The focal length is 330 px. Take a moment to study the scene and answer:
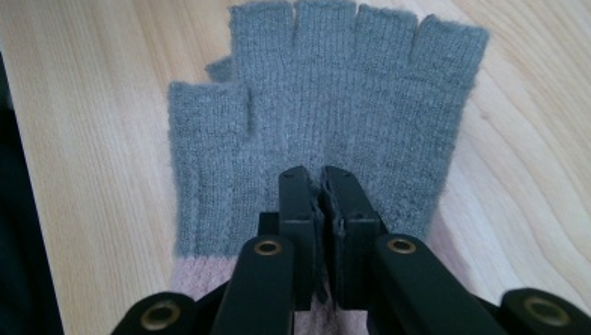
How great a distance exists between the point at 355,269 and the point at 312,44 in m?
0.069

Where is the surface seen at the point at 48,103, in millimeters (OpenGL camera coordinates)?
(-136, 35, -175)

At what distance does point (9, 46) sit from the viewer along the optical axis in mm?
183

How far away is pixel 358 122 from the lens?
105 mm

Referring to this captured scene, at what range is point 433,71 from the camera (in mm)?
101

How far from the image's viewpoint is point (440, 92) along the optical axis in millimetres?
102

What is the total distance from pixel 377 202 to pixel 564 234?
11.3 centimetres

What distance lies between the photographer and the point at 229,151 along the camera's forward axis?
105 mm

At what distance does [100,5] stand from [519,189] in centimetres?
24.6

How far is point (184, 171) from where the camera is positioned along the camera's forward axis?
4.24 inches

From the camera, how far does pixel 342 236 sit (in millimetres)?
74

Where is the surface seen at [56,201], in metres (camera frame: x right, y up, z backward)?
(-0.124, -0.018, -0.164)

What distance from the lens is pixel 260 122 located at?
0.345ft

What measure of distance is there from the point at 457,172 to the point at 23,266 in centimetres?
23.4

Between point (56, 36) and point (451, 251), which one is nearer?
point (451, 251)

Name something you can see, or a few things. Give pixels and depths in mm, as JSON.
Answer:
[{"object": "grey fingerless glove", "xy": [344, 86], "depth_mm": 105}]

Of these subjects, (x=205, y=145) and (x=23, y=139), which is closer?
(x=205, y=145)

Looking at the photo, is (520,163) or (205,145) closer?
(205,145)
